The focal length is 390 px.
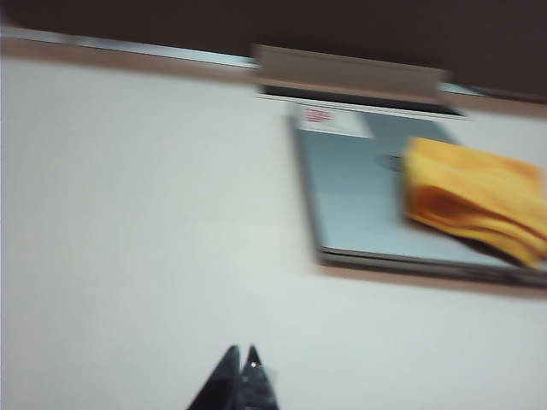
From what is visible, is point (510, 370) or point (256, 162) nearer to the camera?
point (510, 370)

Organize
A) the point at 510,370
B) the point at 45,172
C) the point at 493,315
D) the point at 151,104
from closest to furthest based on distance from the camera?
the point at 510,370
the point at 493,315
the point at 45,172
the point at 151,104

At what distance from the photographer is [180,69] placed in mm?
674

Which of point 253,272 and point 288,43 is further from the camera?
point 288,43

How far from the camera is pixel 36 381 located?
21.2cm

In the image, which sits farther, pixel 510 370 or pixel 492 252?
pixel 492 252

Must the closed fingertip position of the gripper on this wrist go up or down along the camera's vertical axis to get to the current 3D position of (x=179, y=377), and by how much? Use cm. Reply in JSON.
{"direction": "down", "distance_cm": 6.2}

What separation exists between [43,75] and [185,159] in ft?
0.983

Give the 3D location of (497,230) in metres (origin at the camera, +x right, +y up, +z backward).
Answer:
(0.187, -0.021, -0.337)

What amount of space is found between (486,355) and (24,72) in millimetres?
653

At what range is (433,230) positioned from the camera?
0.354 metres

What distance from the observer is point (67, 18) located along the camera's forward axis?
65.5cm

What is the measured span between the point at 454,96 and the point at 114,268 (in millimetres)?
753

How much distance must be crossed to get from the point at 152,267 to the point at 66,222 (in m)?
0.089

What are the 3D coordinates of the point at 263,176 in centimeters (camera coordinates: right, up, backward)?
(-1.9, 3.2, -42.5)

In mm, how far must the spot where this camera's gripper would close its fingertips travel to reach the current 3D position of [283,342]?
169

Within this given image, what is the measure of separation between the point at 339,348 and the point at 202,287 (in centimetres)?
10.6

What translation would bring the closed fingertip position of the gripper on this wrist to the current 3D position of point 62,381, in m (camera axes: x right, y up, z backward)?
(-0.111, -0.059, -0.119)

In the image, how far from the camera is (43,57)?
0.615 meters

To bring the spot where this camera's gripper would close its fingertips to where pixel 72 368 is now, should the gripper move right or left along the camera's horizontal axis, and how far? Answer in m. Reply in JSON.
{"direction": "left", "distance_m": 0.109}

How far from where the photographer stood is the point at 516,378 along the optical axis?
0.260 metres

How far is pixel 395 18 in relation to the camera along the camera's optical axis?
705 millimetres

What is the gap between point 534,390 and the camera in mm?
255

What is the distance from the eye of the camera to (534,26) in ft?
2.445

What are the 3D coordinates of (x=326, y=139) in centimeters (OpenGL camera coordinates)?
(5.7, 8.3, -48.2)

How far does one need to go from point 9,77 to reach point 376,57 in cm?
60.6

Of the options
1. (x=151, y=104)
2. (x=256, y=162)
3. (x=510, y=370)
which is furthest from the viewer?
(x=151, y=104)
